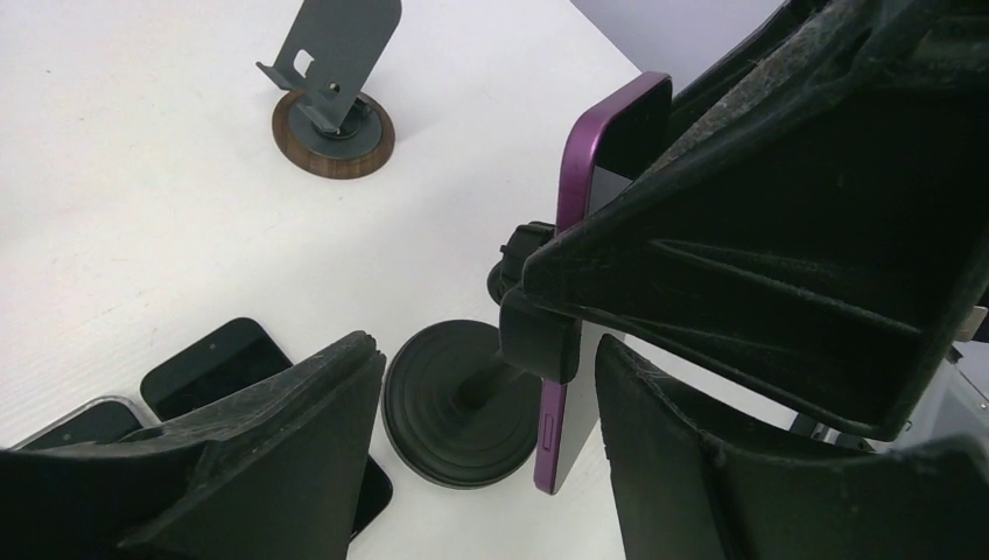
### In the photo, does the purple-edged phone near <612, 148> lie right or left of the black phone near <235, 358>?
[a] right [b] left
a

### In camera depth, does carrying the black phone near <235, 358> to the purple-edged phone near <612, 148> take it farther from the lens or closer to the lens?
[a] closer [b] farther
a

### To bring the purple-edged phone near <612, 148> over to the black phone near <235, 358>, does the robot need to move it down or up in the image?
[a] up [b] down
b

